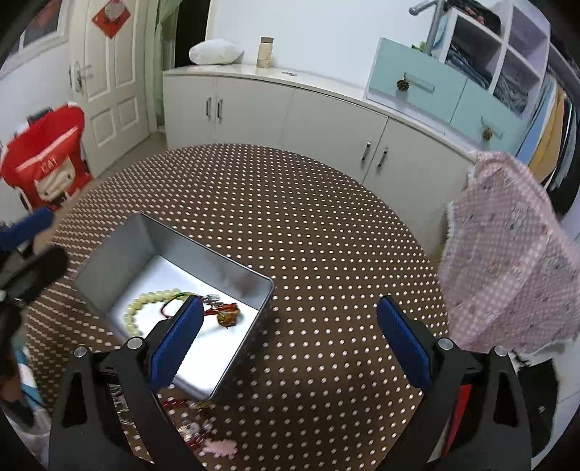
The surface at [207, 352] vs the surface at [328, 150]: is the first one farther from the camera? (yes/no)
no
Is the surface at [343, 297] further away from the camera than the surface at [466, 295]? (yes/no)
no
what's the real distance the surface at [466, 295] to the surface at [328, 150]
0.758m
